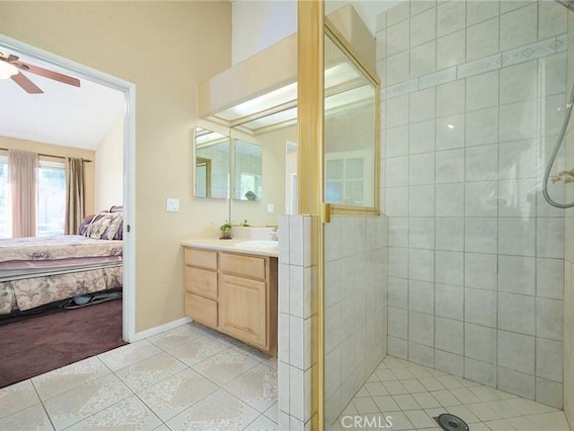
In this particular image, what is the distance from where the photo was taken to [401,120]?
177 centimetres

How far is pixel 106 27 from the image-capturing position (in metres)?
1.99

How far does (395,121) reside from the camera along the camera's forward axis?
1.79 meters

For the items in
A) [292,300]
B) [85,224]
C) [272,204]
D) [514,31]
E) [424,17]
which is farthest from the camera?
[85,224]

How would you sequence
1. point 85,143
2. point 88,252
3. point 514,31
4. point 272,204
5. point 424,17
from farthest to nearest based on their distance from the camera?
point 85,143 → point 88,252 → point 272,204 → point 424,17 → point 514,31

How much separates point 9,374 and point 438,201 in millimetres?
2883

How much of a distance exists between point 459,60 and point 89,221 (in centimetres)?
524

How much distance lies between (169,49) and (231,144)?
98cm

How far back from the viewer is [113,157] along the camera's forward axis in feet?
16.7

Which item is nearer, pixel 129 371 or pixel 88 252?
pixel 129 371

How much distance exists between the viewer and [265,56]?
2.16 metres

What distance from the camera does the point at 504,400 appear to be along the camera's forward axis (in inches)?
54.4

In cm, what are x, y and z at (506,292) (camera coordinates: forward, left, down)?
(146, -123, 43)

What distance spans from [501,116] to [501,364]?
1.39m

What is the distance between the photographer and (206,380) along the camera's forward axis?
158 cm

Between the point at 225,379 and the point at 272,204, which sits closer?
the point at 225,379

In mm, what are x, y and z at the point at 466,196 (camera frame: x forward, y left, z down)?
(1575, -1082, -113)

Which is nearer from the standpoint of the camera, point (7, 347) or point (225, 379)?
point (225, 379)

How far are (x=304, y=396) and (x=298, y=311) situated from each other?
1.20 ft

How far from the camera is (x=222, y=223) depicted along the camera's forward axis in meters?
2.84

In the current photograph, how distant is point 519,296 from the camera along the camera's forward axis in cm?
143

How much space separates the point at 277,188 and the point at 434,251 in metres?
1.38

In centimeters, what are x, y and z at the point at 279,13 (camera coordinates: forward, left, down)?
(247, 7, -189)
